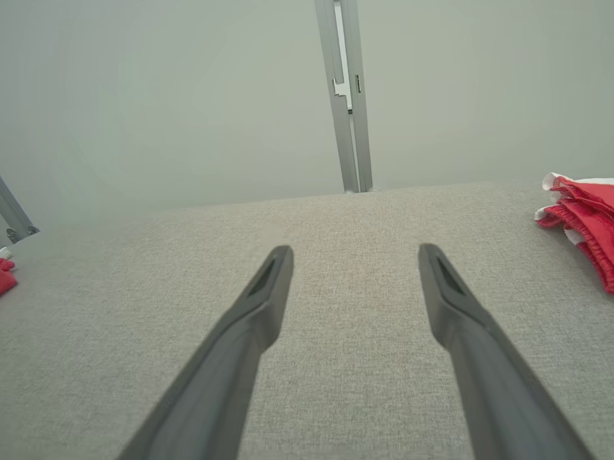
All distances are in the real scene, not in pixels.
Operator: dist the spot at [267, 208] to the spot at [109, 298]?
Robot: 22.3 cm.
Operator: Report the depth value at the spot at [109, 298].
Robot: 34.7 cm.
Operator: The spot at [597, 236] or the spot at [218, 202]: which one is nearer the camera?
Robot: The spot at [597, 236].
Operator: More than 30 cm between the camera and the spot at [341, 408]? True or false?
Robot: False.
